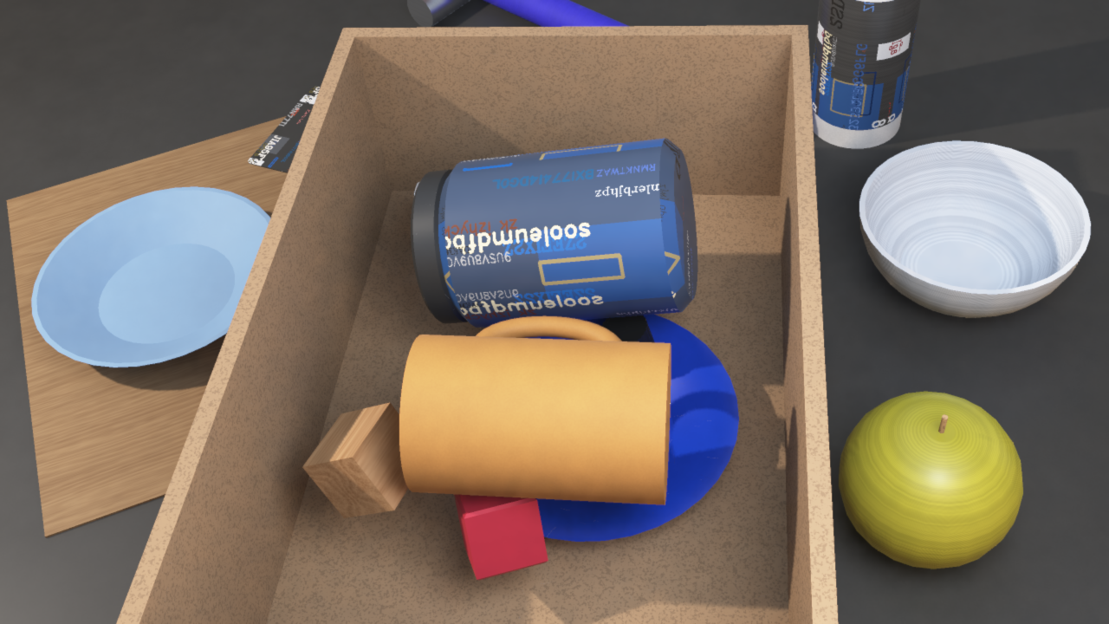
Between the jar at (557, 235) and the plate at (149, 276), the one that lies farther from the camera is the plate.
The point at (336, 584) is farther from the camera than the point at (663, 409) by 0.09 meters.
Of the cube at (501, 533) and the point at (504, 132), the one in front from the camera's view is the cube at (501, 533).
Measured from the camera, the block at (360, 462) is 0.52 meters away.
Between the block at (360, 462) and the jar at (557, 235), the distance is 0.14 meters.
